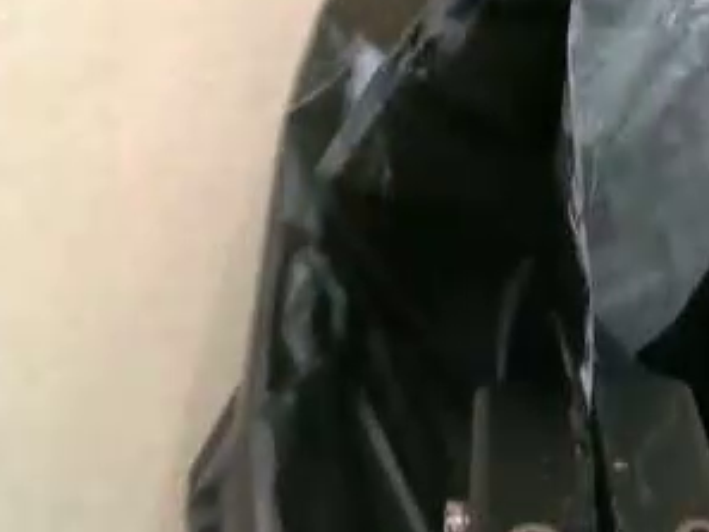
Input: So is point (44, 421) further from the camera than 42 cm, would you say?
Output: No.
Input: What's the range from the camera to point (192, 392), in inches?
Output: That's 9.6 in.
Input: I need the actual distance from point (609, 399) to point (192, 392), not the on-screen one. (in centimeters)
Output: About 15.8 cm.
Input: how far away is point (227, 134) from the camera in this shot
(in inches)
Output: That's 9.3 in.
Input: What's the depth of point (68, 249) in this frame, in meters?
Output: 0.231 m or so.
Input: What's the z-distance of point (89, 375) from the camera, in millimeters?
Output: Looks like 236 mm.
